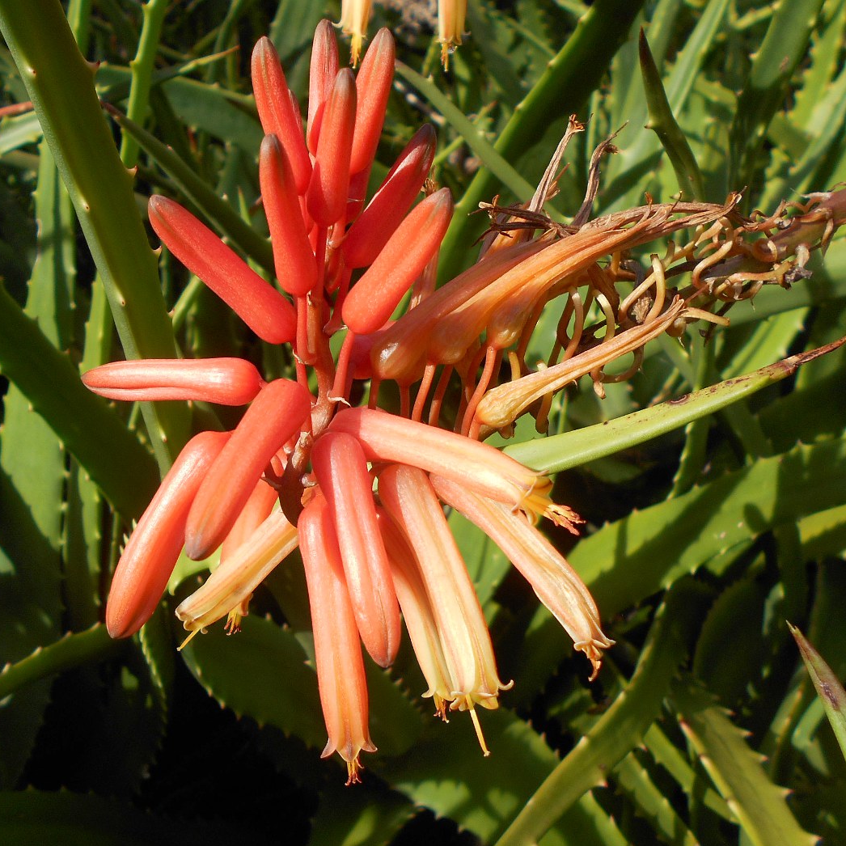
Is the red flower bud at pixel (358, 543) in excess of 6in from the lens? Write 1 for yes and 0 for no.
0

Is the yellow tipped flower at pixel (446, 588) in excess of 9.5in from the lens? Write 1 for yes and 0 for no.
0

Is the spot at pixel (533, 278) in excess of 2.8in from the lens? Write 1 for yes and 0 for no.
1

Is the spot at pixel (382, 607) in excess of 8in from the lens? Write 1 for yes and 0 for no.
0

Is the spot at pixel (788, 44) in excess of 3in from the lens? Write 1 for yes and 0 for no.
1

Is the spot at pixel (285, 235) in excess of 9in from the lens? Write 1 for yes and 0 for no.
0

